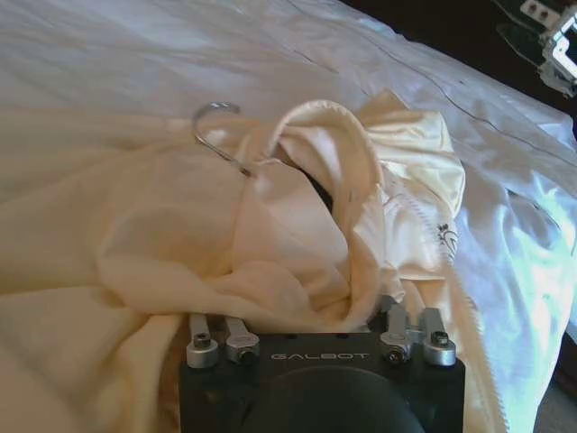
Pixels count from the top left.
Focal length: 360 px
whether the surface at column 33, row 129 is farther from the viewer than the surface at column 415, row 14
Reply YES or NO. NO
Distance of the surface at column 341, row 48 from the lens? Approximately 76.8cm
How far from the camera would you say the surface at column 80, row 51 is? Approximately 38.3cm
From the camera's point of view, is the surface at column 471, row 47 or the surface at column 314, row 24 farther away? The surface at column 471, row 47
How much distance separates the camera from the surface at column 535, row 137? Approximately 71.0cm
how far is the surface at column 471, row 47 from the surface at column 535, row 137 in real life Approximately 99.8cm
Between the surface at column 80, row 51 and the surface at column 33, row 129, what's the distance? Approximately 19.2cm
